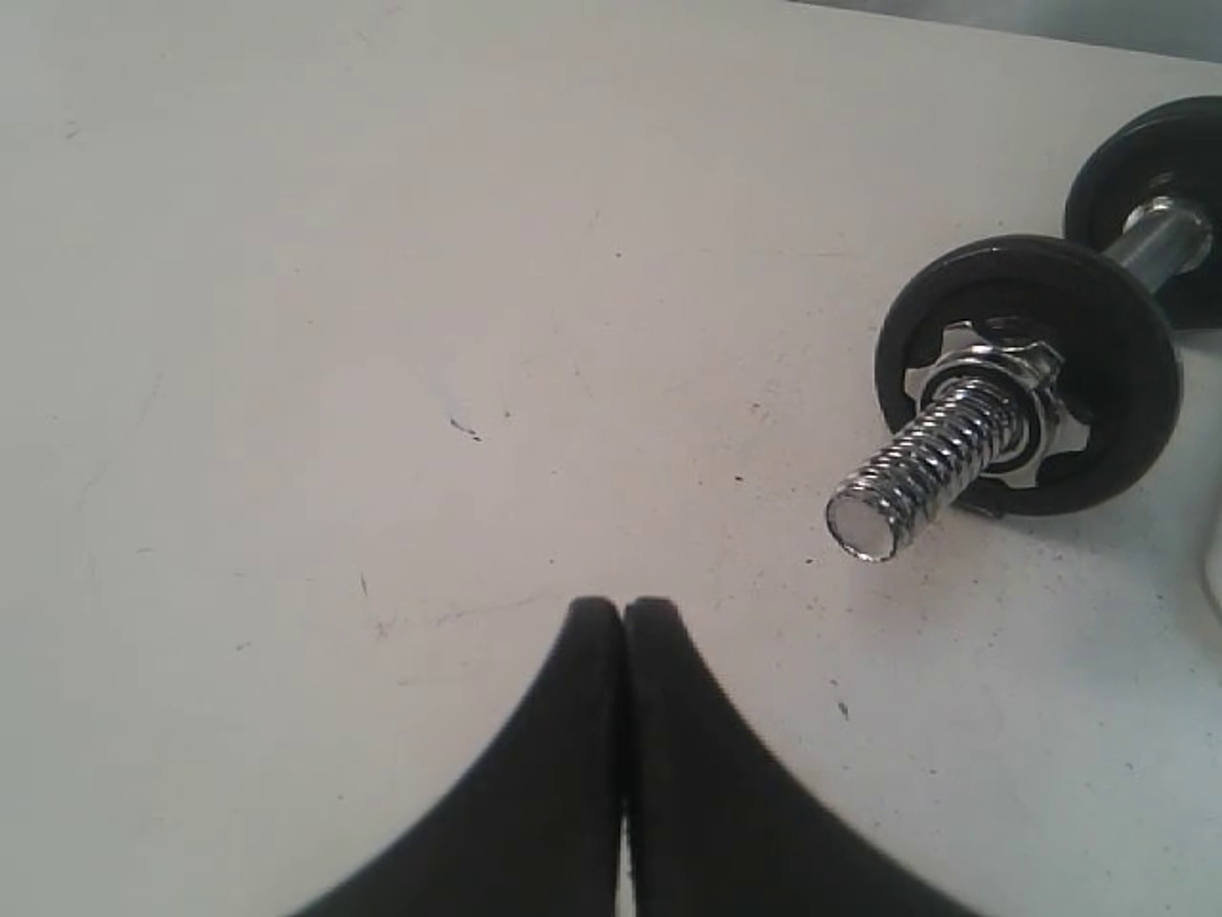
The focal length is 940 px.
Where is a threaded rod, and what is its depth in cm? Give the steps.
Pixel: (881, 507)
Endpoints: (895, 438), (952, 499)
Size in pixels = sqrt((952 - 895)**2 + (499 - 438)**2) = 83 px
True size ~ 2.0 cm
Depth = focal length * true size / size in pixels = 940 * 2.0 / 83 = 22.7 cm
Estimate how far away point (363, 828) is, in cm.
20.0
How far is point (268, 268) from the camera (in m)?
0.343
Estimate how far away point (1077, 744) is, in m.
0.240
